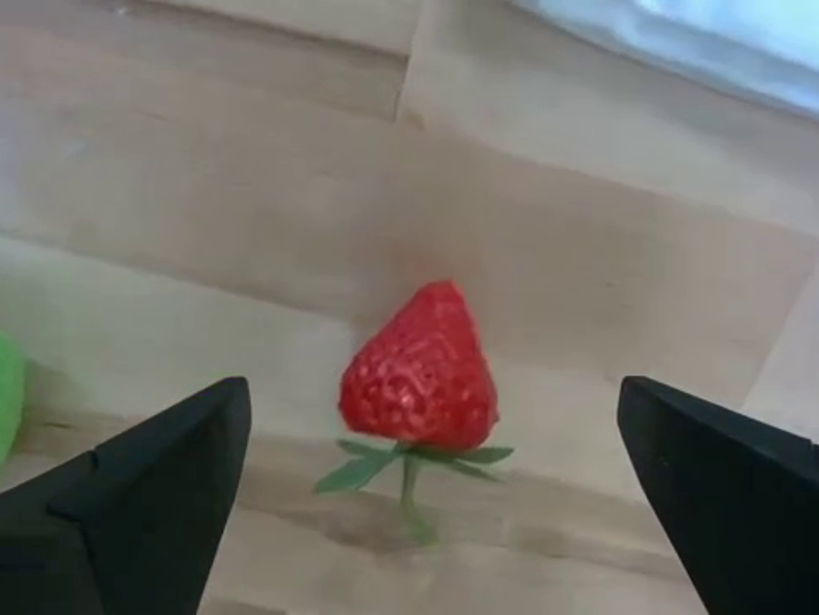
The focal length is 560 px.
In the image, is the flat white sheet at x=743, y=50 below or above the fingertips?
above
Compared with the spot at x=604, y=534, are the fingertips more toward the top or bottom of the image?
top
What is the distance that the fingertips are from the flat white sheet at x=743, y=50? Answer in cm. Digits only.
8.4
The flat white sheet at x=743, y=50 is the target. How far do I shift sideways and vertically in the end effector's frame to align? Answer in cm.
right by 5.2, up by 6.4
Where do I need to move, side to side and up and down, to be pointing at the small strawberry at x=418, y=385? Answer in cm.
left by 0.7, up by 0.7
